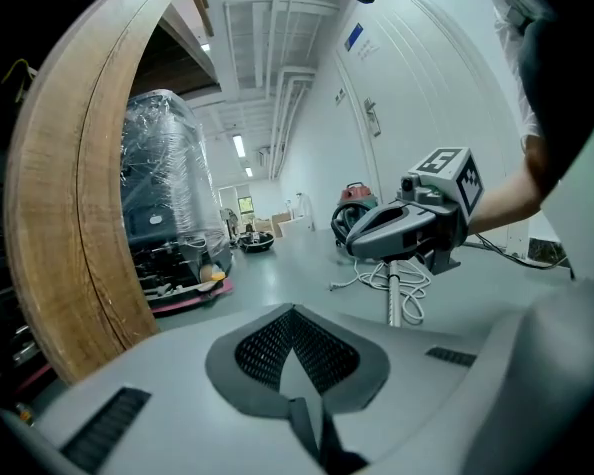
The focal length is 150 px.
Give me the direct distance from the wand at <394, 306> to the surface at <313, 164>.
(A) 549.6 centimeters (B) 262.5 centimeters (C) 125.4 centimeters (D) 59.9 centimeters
B
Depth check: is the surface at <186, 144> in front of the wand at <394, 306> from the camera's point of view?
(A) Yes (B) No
B
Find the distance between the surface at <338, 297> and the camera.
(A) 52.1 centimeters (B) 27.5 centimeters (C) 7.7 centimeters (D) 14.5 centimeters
A
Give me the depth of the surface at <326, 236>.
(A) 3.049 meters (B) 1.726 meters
B
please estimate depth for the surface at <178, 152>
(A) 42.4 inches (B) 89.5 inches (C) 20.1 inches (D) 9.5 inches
C
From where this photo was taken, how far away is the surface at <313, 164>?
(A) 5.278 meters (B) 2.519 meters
B
